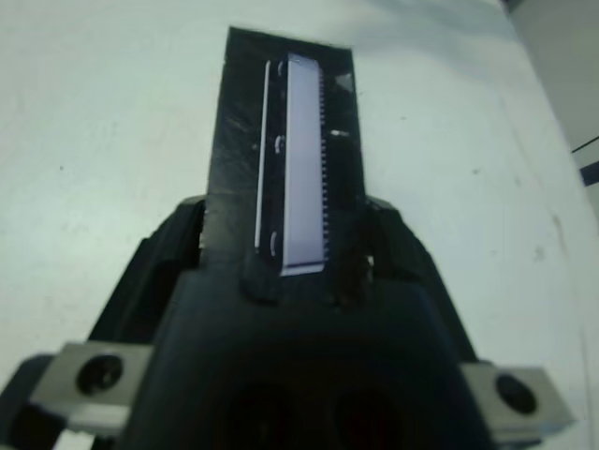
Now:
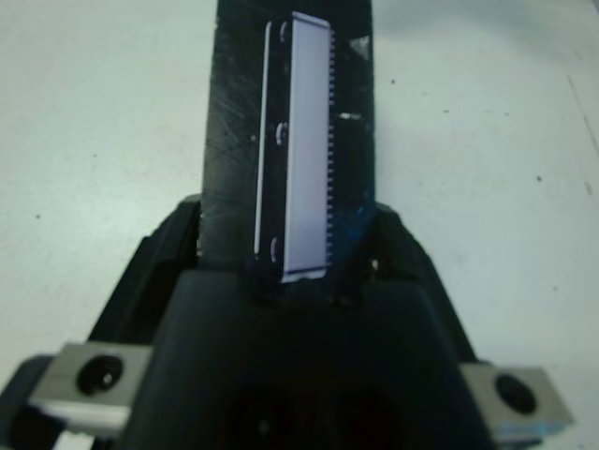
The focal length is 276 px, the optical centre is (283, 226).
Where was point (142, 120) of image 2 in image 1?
[170, 96]
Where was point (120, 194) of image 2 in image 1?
[151, 145]
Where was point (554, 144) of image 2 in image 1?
[486, 143]
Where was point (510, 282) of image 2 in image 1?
[448, 236]
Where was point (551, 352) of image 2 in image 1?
[484, 290]
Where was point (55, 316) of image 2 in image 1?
[95, 224]
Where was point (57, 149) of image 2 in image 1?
[104, 109]
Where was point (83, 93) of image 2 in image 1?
[126, 73]
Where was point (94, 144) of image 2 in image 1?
[133, 109]
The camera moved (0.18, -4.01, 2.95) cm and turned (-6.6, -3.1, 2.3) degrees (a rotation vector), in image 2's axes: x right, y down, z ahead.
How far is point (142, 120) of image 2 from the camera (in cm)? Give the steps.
Same point in image 1: (170, 96)
Lens distortion: small
Without the rotation = (170, 96) rotated by (6.6, 3.1, -2.3) degrees = (175, 63)
Parallax in y = 63 - 120 = -57 px
Pixels from centre = 63 - 226 = -163 px
Depth = (focal length · move down - pixels from centre · move ahead) / parallax = (276 · (-4.01) - (-163) · 2.95) / (-57) = (-1106.76 - (-480.85)) / (-57) = -625.91 / (-57) = 11.0 cm
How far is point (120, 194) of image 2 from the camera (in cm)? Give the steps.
Same point in image 1: (151, 145)
Lens distortion: small
Without the rotation = (151, 145) rotated by (6.6, 3.1, -2.3) degrees = (160, 117)
Parallax in y = 117 - 194 = -77 px
Pixels from centre = 117 - 226 = -109 px
Depth = (focal length · move down - pixels from centre · move ahead) / parallax = (276 · (-4.01) - (-109) · 2.95) / (-77) = (-1106.76 - (-321.55)) / (-77) = -785.21 / (-77) = 10.2 cm
